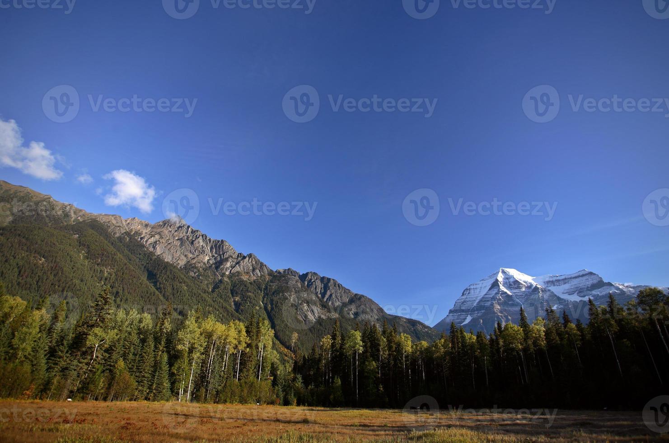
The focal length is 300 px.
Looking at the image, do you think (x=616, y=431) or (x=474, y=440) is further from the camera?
(x=616, y=431)

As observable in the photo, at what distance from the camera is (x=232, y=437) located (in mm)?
19234

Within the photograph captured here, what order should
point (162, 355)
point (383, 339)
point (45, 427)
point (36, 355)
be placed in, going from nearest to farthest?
point (45, 427)
point (36, 355)
point (162, 355)
point (383, 339)

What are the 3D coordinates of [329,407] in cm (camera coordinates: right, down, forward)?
(-113, 3870, 6144)

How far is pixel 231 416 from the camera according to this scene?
112 ft

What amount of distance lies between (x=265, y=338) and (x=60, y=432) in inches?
2401

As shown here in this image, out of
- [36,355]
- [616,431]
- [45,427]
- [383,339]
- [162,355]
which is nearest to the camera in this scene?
[45,427]

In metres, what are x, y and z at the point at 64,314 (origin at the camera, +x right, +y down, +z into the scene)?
(-58.99, 20.27, 64.44)

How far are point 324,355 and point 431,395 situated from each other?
28.2 meters

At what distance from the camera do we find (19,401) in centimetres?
3055

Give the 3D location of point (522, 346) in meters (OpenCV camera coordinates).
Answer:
(40.79, 26.95, 63.91)

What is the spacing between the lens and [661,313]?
48.7 meters

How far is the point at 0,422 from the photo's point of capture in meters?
17.7

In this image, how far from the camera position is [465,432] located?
70.2 feet

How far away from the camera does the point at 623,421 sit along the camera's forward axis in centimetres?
2811

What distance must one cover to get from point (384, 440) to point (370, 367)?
49.8 metres

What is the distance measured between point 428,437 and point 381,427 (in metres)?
9.27

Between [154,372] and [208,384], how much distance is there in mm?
10251

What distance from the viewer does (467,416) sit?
3888 cm

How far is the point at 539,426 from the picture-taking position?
26.8 meters

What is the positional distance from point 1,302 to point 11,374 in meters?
33.8

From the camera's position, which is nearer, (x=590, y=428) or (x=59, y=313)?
(x=590, y=428)

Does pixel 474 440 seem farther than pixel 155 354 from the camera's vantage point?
No
